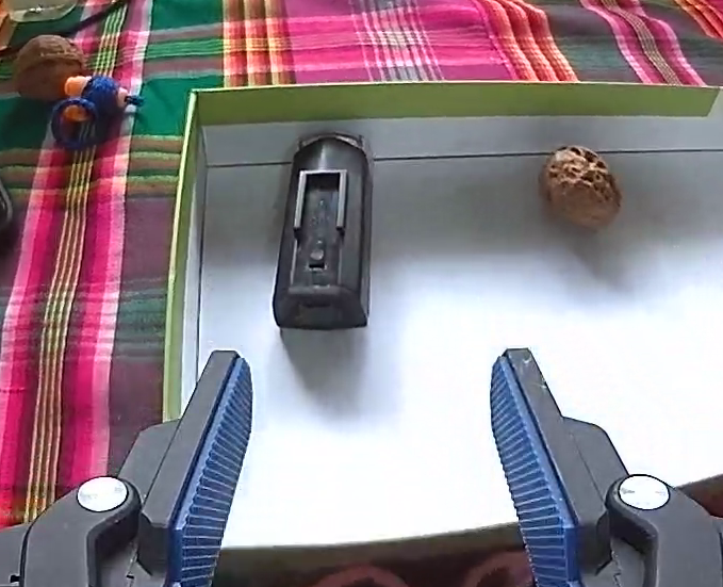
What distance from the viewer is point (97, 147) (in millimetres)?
232

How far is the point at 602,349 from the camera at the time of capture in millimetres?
196

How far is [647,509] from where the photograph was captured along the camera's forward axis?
0.251 feet

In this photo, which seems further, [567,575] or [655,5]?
[655,5]

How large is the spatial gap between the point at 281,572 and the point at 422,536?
3.6 centimetres

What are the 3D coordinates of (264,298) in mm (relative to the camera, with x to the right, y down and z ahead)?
(-30, 2, 200)

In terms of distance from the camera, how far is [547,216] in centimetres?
22.5

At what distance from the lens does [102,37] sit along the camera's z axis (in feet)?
0.909

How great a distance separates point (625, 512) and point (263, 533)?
4.18 inches

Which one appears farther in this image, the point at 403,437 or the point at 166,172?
the point at 166,172

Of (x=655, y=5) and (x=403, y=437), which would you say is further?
(x=655, y=5)

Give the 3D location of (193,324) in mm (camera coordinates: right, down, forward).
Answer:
(-47, 9, 181)

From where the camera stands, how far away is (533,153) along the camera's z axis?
24.2 centimetres

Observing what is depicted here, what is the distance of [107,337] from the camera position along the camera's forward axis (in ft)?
0.619

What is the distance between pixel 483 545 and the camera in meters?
0.140

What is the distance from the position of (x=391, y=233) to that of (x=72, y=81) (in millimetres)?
138

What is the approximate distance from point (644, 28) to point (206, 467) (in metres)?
0.321

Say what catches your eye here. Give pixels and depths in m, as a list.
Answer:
- small blue toy (88, 106): 0.223 m
- walnut (580, 188): 0.210 m
